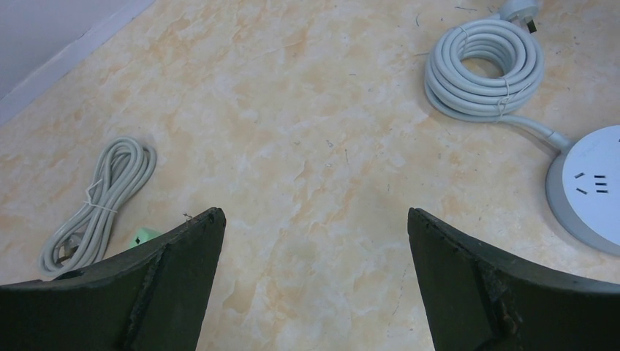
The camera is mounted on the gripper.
### Side offset from my fingertips to the round white socket hub located at x=584, y=171?
My estimate is 225 millimeters to the right.

### How far past the fingertips, in the pointing direction, is the round white socket hub located at x=584, y=171?
90 millimeters.

